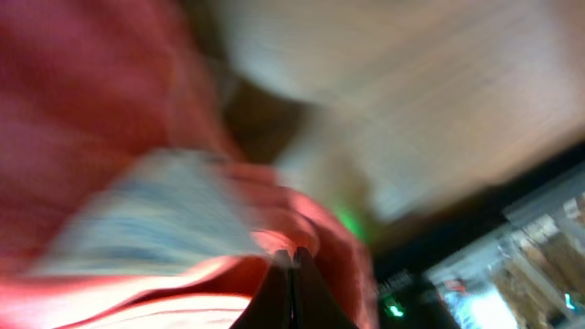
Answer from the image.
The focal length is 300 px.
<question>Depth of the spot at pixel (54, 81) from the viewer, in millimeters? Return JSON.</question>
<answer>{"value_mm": 87}</answer>
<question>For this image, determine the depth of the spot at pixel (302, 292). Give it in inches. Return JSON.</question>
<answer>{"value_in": 2.6}</answer>
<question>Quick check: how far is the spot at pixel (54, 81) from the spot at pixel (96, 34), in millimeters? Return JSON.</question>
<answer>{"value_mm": 20}</answer>
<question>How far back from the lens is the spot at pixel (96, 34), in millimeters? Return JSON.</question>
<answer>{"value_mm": 83}</answer>
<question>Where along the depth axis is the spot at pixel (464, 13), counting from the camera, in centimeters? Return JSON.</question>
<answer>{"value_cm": 11.3}</answer>
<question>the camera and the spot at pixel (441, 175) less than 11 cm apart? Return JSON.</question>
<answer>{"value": false}</answer>
